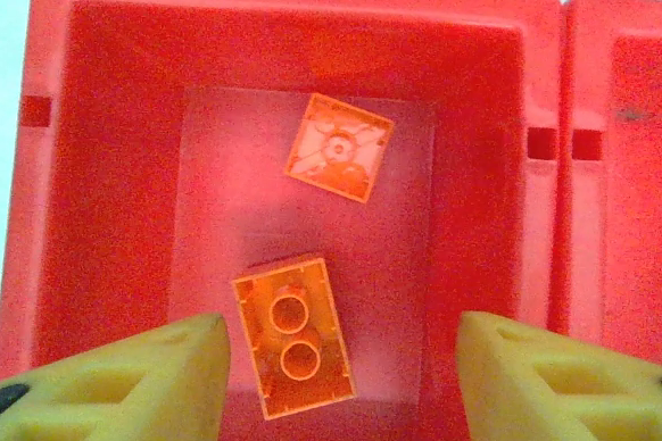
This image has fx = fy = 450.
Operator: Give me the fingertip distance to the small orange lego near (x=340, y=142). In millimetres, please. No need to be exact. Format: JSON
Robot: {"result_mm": 84}
